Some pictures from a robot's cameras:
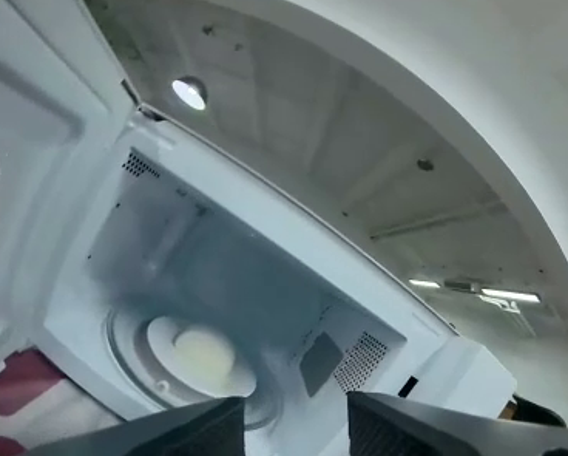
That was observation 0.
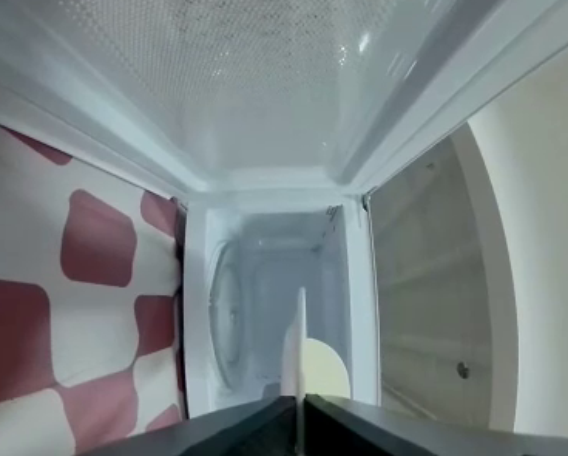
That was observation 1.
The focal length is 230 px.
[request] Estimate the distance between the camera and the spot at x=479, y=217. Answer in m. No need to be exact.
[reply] 1.3 m
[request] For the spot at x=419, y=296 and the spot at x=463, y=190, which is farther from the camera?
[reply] The spot at x=419, y=296
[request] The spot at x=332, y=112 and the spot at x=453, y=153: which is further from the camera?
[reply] The spot at x=453, y=153
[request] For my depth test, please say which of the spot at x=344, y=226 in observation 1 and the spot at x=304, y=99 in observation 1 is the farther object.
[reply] The spot at x=344, y=226 in observation 1
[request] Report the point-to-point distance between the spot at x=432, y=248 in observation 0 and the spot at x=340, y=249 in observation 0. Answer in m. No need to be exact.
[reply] 5.3 m
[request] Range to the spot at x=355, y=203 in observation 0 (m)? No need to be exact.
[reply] 5.4 m
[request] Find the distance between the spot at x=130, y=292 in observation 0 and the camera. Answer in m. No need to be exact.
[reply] 0.3 m
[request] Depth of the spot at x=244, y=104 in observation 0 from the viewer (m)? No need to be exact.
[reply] 4.6 m
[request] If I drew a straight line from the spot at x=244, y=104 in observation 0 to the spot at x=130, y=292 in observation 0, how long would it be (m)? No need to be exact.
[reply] 5.0 m
